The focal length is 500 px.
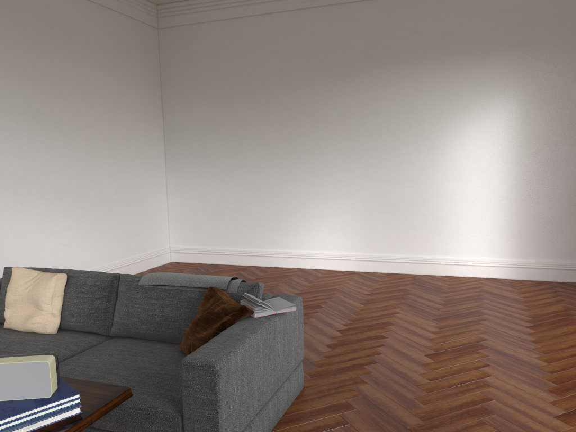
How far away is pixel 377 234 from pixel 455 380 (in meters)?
3.57

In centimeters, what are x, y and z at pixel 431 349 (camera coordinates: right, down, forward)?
(118, 100, 408)

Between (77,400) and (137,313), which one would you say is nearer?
(77,400)

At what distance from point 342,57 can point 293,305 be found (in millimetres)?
4589

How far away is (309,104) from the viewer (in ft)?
23.1

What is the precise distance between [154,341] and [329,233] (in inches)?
162

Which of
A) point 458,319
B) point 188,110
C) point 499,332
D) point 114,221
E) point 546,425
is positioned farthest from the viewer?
point 188,110

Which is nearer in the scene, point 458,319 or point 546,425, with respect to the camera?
point 546,425

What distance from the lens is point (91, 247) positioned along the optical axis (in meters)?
6.46

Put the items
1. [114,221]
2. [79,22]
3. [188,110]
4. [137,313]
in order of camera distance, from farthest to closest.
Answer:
1. [188,110]
2. [114,221]
3. [79,22]
4. [137,313]

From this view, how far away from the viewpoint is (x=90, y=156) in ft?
21.0

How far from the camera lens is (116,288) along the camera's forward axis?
3587 mm

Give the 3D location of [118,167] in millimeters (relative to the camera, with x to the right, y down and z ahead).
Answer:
(-2344, -818, 6916)

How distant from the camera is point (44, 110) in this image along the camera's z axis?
569 cm

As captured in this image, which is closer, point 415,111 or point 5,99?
point 5,99

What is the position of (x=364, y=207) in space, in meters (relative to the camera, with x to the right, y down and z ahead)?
(1.07, -0.27, 6.94)

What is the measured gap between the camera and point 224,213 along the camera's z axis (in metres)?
7.71

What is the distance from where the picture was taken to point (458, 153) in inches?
253

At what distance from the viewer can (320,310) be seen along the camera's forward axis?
5.23m

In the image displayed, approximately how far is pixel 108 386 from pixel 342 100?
5.73 meters

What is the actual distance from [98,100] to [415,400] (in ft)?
17.8

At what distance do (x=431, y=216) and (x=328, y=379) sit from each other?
3.70 metres

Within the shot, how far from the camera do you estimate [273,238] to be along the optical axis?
7.48 m
